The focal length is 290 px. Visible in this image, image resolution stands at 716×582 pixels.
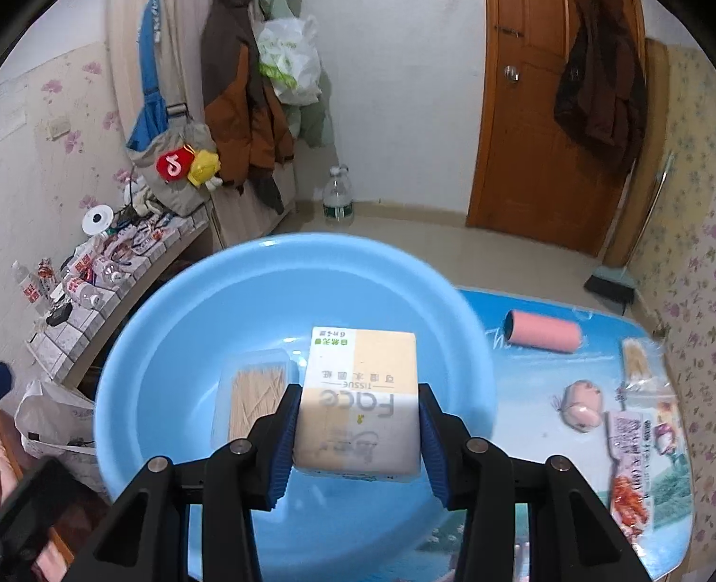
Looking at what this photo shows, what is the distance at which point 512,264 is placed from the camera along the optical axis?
1278 mm

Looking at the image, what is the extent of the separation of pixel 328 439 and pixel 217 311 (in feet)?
0.610

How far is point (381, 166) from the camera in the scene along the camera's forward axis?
1.433 metres

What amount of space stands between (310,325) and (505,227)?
151.9 centimetres

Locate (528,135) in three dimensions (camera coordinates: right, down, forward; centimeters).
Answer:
(82.3, -77.6, 108.4)

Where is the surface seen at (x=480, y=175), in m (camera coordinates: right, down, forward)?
(0.620, -0.598, 1.307)

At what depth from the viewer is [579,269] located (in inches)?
49.15

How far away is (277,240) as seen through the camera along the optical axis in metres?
0.246

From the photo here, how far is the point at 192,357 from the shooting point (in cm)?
21.8

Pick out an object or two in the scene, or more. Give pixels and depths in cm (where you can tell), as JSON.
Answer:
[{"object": "blue picture tabletop", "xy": [522, 378], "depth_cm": 23.6}, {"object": "printed packet", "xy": [633, 468]}, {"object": "big light blue basin", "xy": [176, 321], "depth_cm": 20.6}, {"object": "pink roll", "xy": [543, 330], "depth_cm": 24.8}, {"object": "small pink gadget", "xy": [582, 406], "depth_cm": 18.0}]

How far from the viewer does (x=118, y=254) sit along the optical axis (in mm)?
670

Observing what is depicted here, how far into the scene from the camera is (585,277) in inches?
47.38

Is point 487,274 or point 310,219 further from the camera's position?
point 310,219

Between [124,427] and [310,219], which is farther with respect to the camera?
[310,219]

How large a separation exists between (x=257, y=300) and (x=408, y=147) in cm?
135.2

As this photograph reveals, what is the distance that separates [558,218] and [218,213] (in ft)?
5.470

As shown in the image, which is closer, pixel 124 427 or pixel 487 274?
pixel 124 427

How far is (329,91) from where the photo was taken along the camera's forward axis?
1.193m
